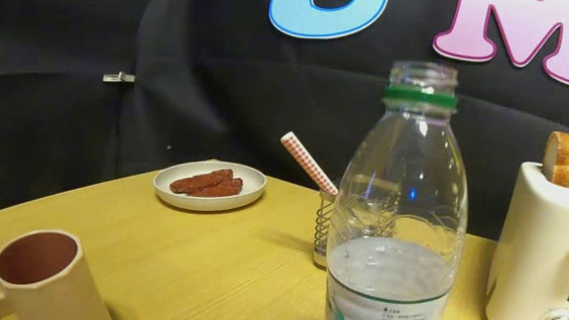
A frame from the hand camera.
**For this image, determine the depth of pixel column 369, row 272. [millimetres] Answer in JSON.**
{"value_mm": 116}

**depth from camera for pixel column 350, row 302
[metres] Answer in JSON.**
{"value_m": 0.121}

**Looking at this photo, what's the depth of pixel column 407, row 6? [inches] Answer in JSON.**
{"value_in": 21.4}

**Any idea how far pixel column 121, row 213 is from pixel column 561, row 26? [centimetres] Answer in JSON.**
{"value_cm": 82.0}

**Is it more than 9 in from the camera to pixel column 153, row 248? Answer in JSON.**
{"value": true}

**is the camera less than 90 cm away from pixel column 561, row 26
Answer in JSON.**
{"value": true}

